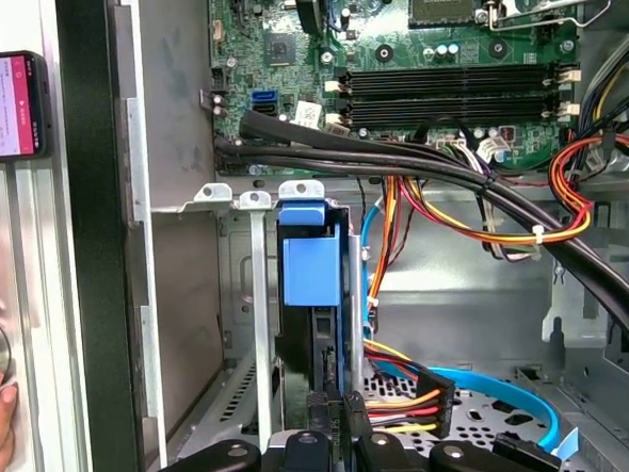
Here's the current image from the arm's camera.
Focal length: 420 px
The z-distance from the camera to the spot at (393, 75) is 28.6 cm.
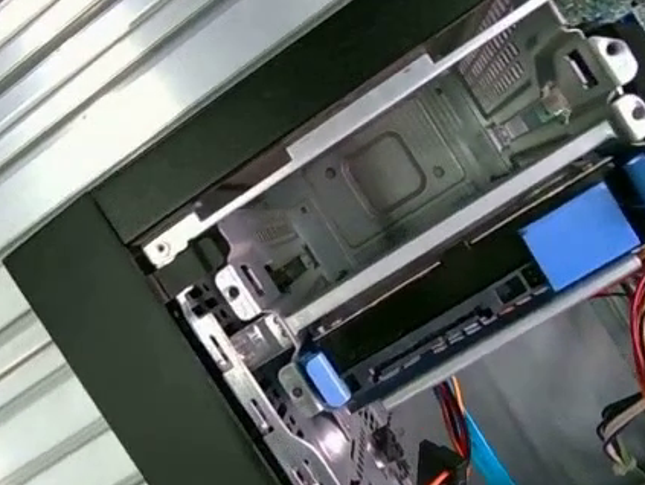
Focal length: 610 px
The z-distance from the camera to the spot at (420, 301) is 18.0 cm.
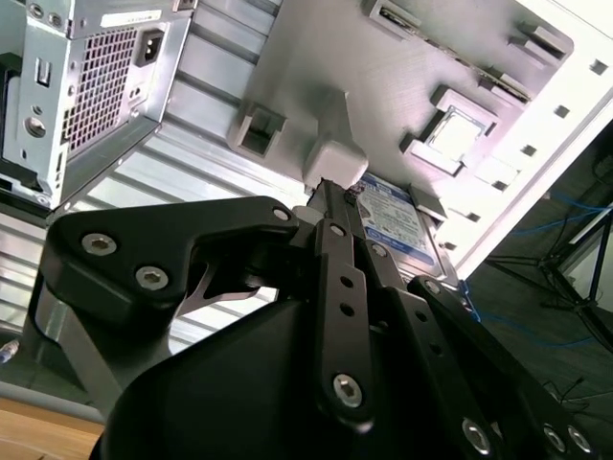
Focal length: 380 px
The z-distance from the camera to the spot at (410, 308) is 9.5 cm.
